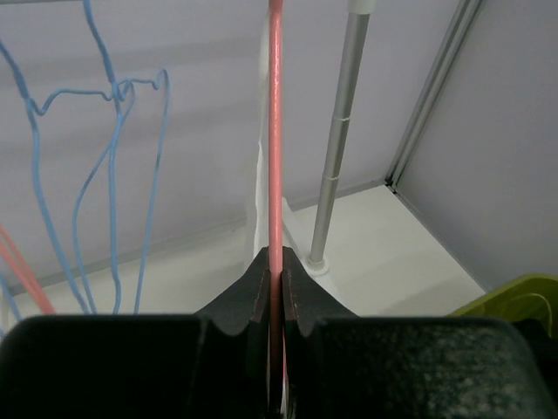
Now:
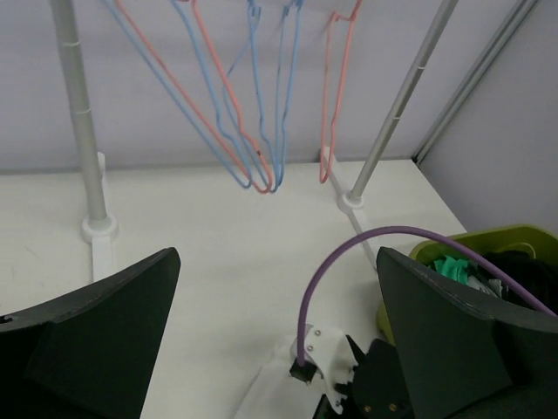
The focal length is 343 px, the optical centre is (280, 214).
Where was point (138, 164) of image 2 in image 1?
[50, 276]
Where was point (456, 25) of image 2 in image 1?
[396, 33]
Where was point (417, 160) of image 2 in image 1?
[392, 181]
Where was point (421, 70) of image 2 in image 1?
[346, 121]
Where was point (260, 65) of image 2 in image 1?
[158, 138]
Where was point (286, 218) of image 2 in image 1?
hidden
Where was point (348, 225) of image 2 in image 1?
hidden
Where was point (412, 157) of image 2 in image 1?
[386, 179]
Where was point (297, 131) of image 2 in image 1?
[236, 192]
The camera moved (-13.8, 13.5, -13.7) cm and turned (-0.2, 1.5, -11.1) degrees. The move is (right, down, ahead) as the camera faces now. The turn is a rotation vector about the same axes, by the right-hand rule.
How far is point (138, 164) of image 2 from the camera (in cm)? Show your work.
In image 1: (50, 276)
Lens distortion: small
With the camera's turn undone = (50, 276) rotated by (0.2, -1.5, 11.1) degrees = (29, 229)
Shift in x = 29 - 138 = -109 px
Pixels from centre = 29 - 280 = -251 px
Depth = (focal length * move right - pixels from centre * move ahead) / shift = (343 * (-13.8) - (-251) * (-13.7)) / (-109) = (-4733.4 - 3438.7) / (-109) = -8172.1 / (-109) = 75.0 cm
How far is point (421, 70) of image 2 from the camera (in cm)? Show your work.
In image 1: (346, 121)
Lens distortion: small
With the camera's turn undone = (346, 121) rotated by (0.2, -1.5, 11.1) degrees = (354, 134)
Shift in x = 354 - 421 = -67 px
Pixels from centre = 354 - 280 = 74 px
Depth = (focal length * move right - pixels from centre * move ahead) / shift = (343 * (-13.8) - 74 * (-13.7)) / (-67) = (-4733.4 - (-1013.8)) / (-67) = -3719.6 / (-67) = 55.5 cm
